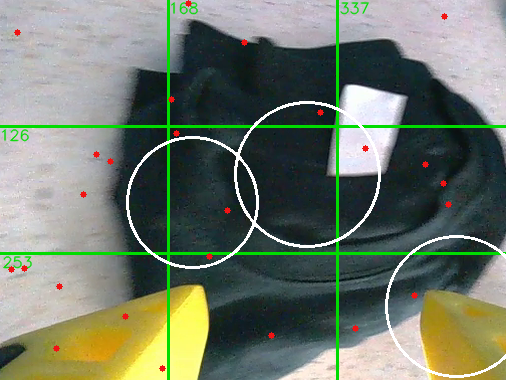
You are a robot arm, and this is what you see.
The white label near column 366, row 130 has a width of 3cm.
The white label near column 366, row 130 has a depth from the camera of 20cm.
